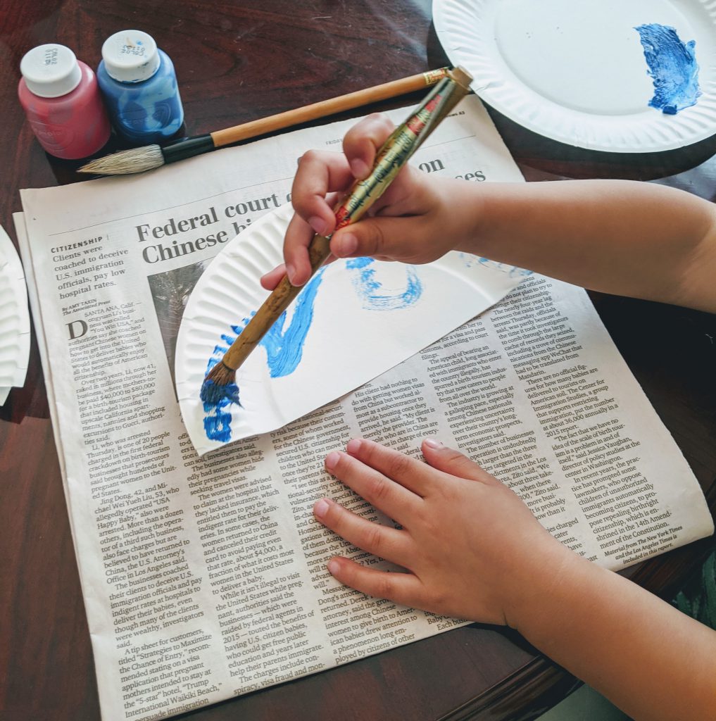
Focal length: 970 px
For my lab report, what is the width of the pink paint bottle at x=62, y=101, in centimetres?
The real-world width of the pink paint bottle at x=62, y=101 is close to 4 cm.
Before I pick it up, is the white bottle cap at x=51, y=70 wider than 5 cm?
Nope
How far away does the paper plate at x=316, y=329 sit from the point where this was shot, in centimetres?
Relative to the camera, the paper plate at x=316, y=329 sits at a depth of 57 cm.
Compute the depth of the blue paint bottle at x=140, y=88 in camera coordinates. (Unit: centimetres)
The camera sees the blue paint bottle at x=140, y=88 at a depth of 56 cm.
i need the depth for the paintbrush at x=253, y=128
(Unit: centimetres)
The paintbrush at x=253, y=128 sits 61 cm from the camera.
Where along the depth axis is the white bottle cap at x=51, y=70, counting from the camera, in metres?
The white bottle cap at x=51, y=70 lies at roughly 0.54 m from the camera.
